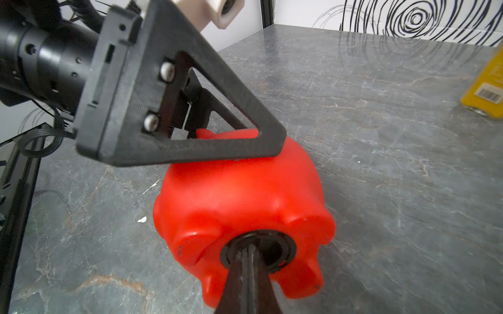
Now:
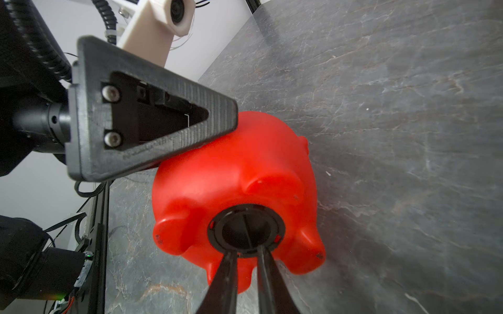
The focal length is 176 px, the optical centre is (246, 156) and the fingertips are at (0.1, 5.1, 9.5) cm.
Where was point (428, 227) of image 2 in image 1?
[394, 274]
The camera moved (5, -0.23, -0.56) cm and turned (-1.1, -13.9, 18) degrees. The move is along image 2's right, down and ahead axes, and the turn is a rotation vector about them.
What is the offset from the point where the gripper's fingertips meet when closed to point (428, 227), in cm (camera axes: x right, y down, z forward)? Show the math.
In image 1: (394, 274)
Lens distortion: small
Without the rotation = (394, 274) rotated by (1.1, 13.9, -18) degrees = (529, 232)
Shift in x = 529 - 428 = 101 px
Pixels from centre = 529 - 246 = 283 px
Depth = (focal length * move right - pixels from centre * move ahead) / shift = (176 * 5 - 283 * (-0.56)) / 101 = (880 - (-158.48)) / 101 = 1038.48 / 101 = 10.3 cm
Right of the camera ~ 10.7 cm
Down from the camera ~ 3.9 cm
From the fingertips = (right, down, depth) - fingertips = (10.7, 3.9, 10.3) - (0.1, 5.1, 9.5) = (10.6, -1.2, 0.8) cm
Is that point where the fingertips would close? no
